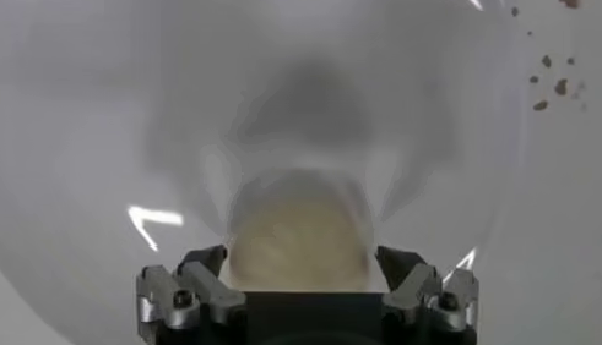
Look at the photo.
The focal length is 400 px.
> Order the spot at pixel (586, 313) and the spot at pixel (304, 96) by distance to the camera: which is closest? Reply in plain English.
The spot at pixel (304, 96) is nearer.
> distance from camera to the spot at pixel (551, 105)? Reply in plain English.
The camera is 267mm from the spot at pixel (551, 105).
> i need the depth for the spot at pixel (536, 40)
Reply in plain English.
The camera is 261mm from the spot at pixel (536, 40).
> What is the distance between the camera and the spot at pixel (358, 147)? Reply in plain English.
Estimated at 249mm.
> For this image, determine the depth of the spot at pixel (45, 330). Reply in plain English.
Close to 235mm.
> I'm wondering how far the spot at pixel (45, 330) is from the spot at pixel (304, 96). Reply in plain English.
Approximately 209mm.
